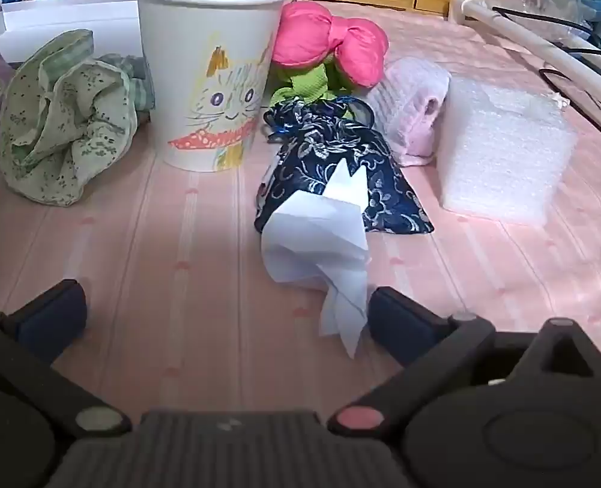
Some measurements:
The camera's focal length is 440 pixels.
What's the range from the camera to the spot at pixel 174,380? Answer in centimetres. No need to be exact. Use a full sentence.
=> Seen from the camera, the spot at pixel 174,380 lies at a depth of 13 cm.
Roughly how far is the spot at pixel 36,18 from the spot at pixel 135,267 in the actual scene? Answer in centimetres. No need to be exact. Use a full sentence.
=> The direct distance between the spot at pixel 36,18 and the spot at pixel 135,267 works out to 38 cm.
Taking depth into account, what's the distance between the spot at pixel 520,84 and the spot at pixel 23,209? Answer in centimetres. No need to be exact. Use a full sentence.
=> The spot at pixel 520,84 and the spot at pixel 23,209 are 40 cm apart.
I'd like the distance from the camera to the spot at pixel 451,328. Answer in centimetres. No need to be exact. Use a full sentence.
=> The estimated depth of the spot at pixel 451,328 from the camera is 10 cm.
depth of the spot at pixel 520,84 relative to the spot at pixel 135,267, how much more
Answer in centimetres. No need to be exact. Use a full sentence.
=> Subtracting the depth of the spot at pixel 135,267 from that of the spot at pixel 520,84 gives 20 cm.
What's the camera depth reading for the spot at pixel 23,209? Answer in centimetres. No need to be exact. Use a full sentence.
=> Relative to the camera, the spot at pixel 23,209 sits at a depth of 17 cm.
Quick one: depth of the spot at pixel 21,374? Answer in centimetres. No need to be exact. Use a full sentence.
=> The spot at pixel 21,374 lies at roughly 6 cm from the camera.
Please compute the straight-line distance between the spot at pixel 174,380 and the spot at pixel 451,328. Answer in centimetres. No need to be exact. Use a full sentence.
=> The real-world distance between the spot at pixel 174,380 and the spot at pixel 451,328 is approximately 8 cm.
